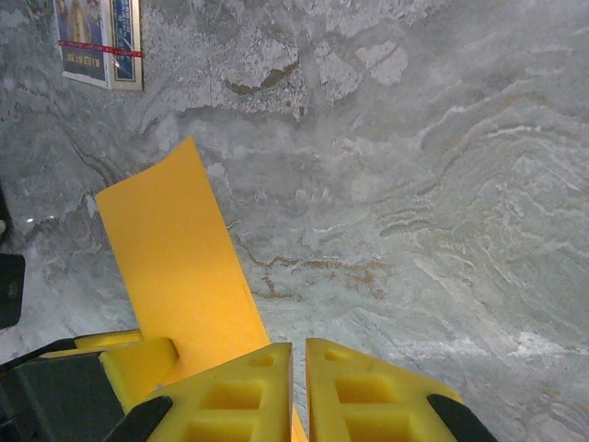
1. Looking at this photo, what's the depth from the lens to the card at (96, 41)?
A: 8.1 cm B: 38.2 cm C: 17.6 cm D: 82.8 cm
C: 17.6 cm
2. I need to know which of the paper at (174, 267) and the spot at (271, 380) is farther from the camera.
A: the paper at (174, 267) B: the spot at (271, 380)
A: the paper at (174, 267)
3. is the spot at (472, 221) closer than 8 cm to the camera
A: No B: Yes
A: No
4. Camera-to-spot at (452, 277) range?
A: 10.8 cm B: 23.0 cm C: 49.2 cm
A: 10.8 cm
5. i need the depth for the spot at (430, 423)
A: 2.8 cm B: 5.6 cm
B: 5.6 cm
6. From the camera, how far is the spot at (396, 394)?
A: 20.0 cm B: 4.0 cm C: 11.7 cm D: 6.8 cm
D: 6.8 cm
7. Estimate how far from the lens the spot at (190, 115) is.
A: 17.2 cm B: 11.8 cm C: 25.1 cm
A: 17.2 cm
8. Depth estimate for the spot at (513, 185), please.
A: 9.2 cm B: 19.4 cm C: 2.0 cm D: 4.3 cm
A: 9.2 cm
